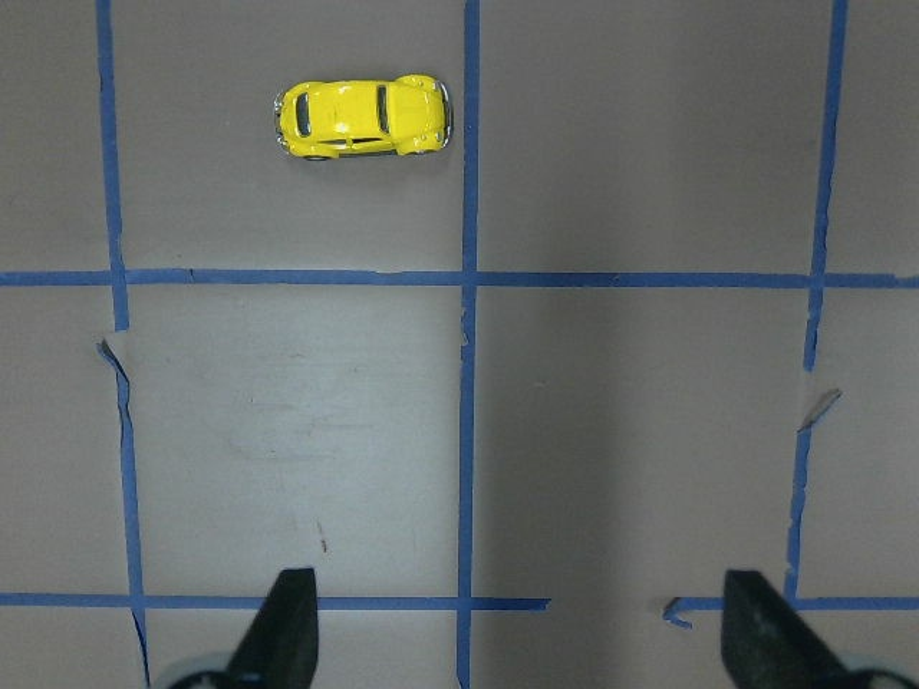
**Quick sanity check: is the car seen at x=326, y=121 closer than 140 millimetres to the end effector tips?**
No

